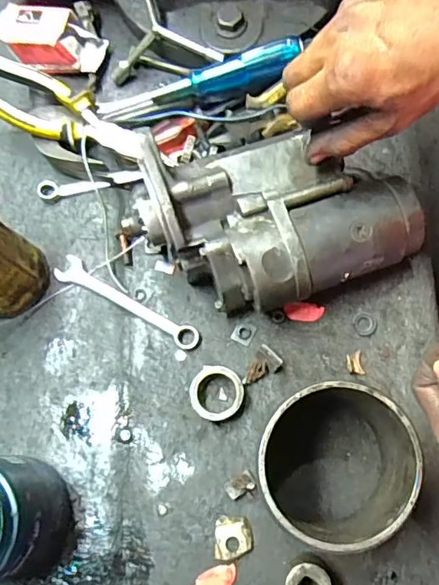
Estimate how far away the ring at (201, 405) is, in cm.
44.0
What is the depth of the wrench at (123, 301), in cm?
46.0
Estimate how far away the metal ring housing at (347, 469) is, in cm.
38.3
